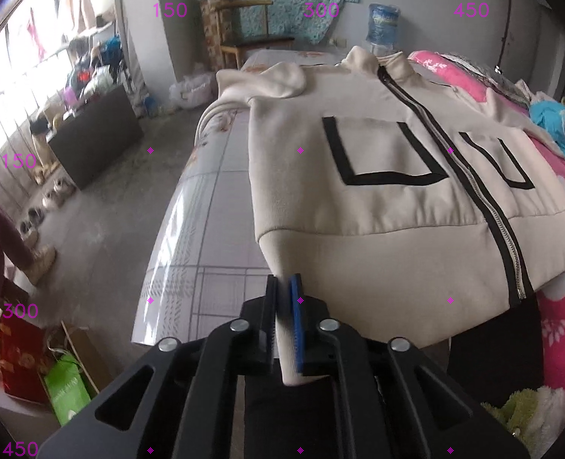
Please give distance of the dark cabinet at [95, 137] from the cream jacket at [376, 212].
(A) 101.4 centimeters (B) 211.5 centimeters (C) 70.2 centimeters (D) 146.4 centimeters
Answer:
(D) 146.4 centimeters
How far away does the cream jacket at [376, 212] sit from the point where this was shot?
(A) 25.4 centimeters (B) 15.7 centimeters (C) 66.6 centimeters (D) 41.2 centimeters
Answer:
(B) 15.7 centimeters
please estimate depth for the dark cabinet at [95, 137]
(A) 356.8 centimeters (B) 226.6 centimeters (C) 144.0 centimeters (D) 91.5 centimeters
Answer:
(D) 91.5 centimeters
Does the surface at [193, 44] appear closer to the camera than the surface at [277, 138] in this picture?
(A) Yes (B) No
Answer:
(B) No
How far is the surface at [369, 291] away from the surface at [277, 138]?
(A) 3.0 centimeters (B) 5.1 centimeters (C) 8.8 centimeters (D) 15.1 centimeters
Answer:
(D) 15.1 centimeters
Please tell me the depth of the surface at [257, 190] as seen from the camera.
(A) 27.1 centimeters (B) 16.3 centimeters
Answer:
(B) 16.3 centimeters
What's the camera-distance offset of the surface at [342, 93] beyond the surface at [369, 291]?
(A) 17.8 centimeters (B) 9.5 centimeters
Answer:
(A) 17.8 centimeters
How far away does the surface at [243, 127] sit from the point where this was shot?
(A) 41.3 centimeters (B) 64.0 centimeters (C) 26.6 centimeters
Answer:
(C) 26.6 centimeters
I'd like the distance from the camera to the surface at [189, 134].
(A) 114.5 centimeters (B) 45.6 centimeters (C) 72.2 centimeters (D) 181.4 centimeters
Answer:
(A) 114.5 centimeters
